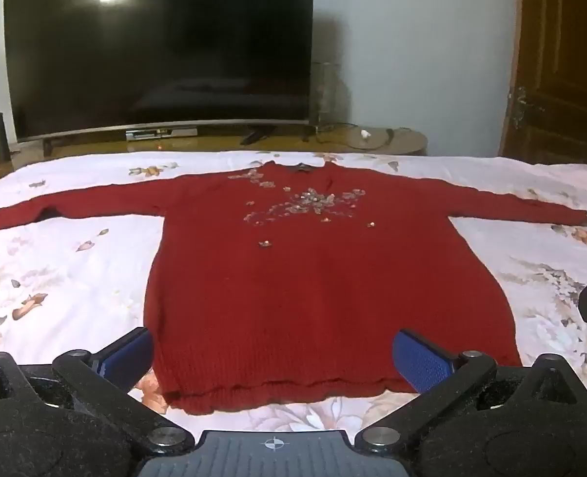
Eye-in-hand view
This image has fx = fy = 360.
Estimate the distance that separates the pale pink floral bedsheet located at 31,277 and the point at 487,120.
The real-world distance between the pale pink floral bedsheet located at 31,277 and the point at 487,120 is approximately 71 inches.
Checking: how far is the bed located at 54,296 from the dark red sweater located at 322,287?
In the real scene, the bed located at 54,296 and the dark red sweater located at 322,287 are separated by 12 inches, point to point.
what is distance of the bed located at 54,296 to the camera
The scene depth at the bed located at 54,296 is 13 inches.
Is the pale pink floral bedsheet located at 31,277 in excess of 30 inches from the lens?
Nope.
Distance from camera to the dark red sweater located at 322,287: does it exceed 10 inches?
Yep.
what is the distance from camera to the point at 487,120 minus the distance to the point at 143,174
The camera's distance to the point at 487,120 is greater than its distance to the point at 143,174 by 32 inches.
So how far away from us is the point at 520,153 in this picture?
In this image, the depth of the point at 520,153 is roughly 57 inches.
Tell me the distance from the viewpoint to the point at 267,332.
Along the camera's viewing axis, the point at 267,332 is 12 inches out.
